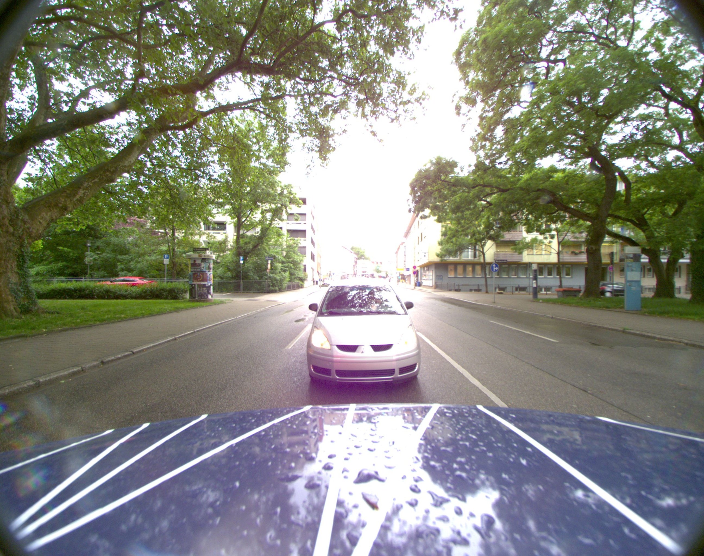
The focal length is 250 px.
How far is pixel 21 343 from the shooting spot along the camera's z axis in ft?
18.9

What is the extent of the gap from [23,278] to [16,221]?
64.5 inches

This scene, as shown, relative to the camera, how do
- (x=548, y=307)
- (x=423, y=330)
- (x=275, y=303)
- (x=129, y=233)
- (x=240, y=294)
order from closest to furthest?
1. (x=423, y=330)
2. (x=548, y=307)
3. (x=275, y=303)
4. (x=240, y=294)
5. (x=129, y=233)

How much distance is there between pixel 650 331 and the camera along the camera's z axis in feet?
25.3

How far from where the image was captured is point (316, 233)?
62.8m

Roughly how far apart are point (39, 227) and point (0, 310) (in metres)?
2.62

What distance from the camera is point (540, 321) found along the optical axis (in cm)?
1004

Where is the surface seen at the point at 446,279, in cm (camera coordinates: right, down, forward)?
(1299, -19, 3460)

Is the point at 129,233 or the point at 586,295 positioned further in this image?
the point at 129,233

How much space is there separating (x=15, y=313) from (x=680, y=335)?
62.6ft

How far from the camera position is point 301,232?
46.9 m

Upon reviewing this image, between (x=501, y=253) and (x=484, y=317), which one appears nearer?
(x=484, y=317)

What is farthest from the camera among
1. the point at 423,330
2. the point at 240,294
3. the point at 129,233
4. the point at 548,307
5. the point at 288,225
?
the point at 288,225

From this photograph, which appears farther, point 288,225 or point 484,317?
point 288,225

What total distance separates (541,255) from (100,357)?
140ft

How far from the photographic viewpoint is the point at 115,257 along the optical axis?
975 inches

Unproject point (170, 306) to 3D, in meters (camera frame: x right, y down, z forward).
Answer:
(-9.30, 1.28, 12.58)

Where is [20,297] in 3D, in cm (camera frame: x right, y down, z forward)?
(-968, 50, 718)

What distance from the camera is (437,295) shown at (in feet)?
78.1

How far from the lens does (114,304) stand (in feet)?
42.7

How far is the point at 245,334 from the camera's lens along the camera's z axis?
780cm

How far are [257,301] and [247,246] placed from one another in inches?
396

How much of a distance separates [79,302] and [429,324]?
743 inches
